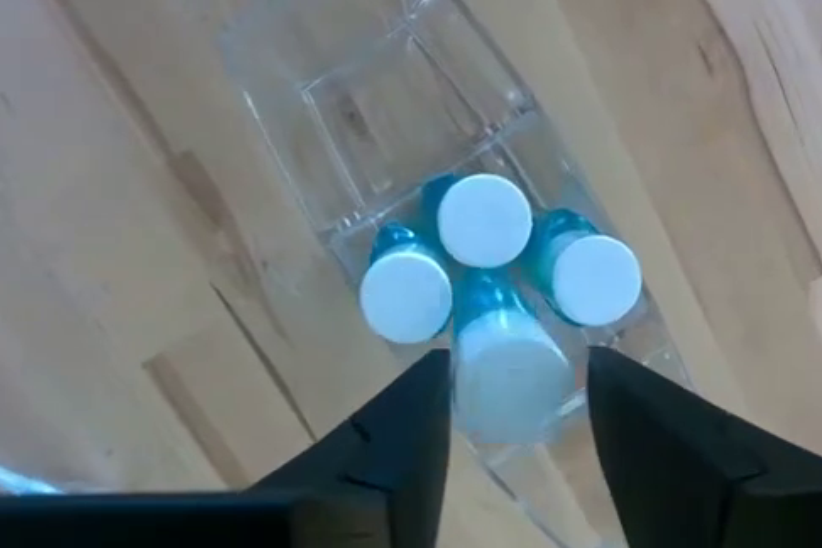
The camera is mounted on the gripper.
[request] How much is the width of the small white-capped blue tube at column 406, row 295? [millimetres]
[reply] 21 millimeters.
